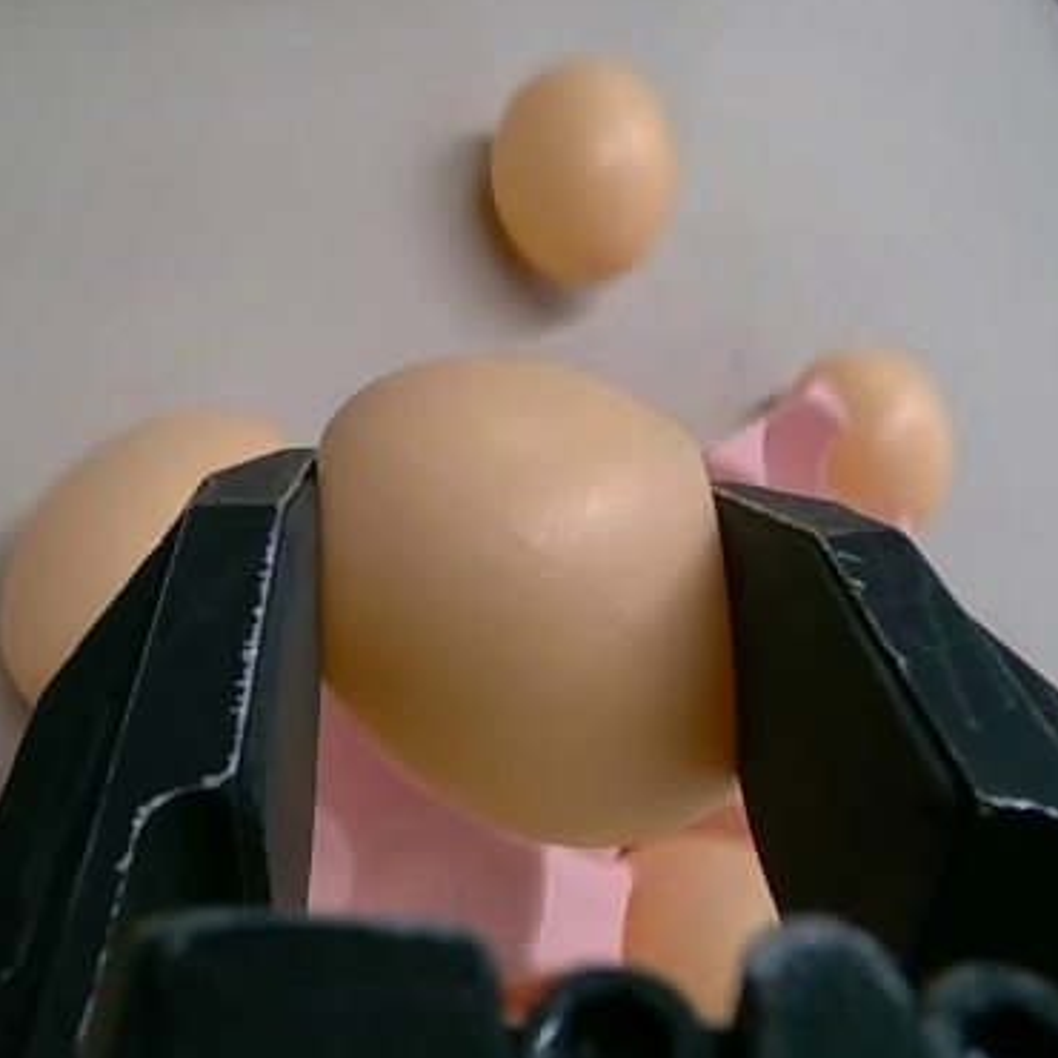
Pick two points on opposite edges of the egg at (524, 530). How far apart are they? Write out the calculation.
Real size ≈ 4.1 cm
Endpoints: (521, 360), (530, 837)
Apparent size = √((530 − 521)² + (837 − 360)²) = 477 px
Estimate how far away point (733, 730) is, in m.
0.090
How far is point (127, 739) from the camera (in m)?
0.062
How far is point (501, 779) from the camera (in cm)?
9.0
